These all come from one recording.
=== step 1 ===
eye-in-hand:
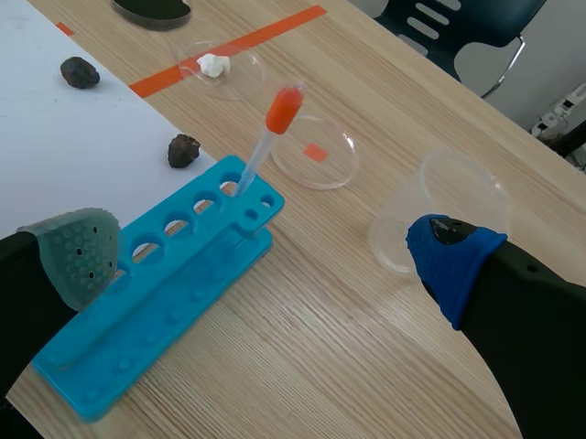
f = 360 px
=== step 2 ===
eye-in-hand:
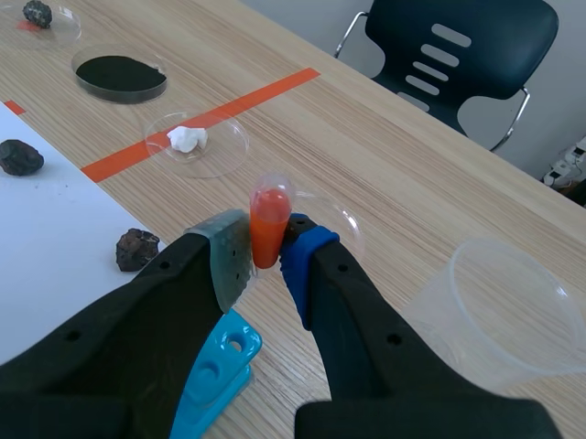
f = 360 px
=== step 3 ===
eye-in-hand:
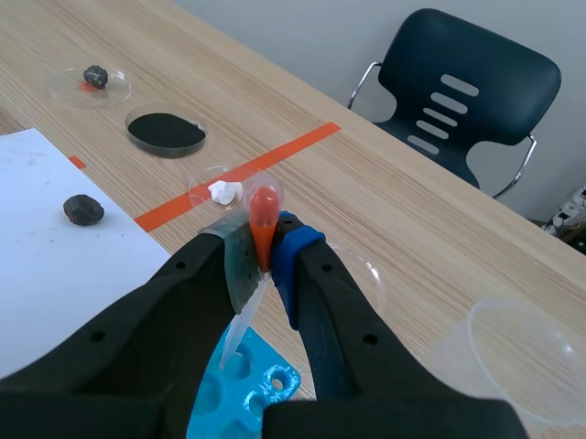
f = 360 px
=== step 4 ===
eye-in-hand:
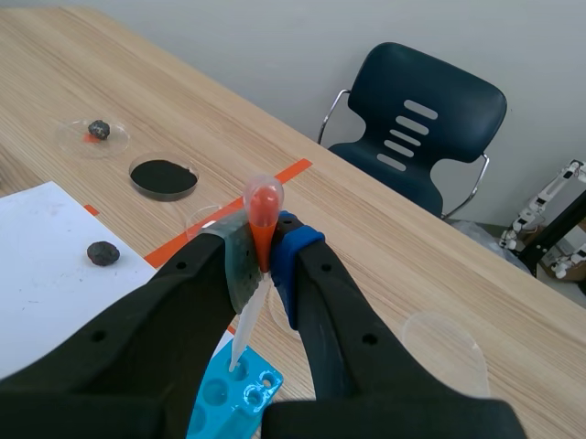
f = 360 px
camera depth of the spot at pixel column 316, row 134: 141.0 centimeters
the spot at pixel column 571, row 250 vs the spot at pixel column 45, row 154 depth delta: 126.0 centimeters
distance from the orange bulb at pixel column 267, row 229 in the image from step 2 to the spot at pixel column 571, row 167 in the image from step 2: 178.7 centimeters
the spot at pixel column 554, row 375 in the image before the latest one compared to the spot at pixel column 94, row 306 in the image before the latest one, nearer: the spot at pixel column 554, row 375 in the image before the latest one
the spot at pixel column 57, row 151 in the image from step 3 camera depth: 34.4 centimeters
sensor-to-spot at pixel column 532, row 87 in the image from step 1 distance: 148.8 centimeters
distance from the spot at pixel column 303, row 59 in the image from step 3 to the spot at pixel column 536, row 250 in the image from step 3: 96.8 centimeters
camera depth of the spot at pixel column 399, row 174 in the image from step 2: 38.2 centimeters
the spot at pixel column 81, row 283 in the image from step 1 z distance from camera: 9.5 centimeters
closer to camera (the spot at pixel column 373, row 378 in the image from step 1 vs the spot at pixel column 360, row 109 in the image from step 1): the spot at pixel column 373, row 378 in the image from step 1
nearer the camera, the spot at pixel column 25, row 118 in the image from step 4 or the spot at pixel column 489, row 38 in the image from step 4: the spot at pixel column 25, row 118 in the image from step 4
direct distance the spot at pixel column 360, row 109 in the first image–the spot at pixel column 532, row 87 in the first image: 146.7 centimeters
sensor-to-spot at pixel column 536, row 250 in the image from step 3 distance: 44.0 centimeters
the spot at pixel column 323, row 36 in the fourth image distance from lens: 114.2 centimeters
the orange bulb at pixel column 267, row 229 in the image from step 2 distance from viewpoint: 10.3 centimeters
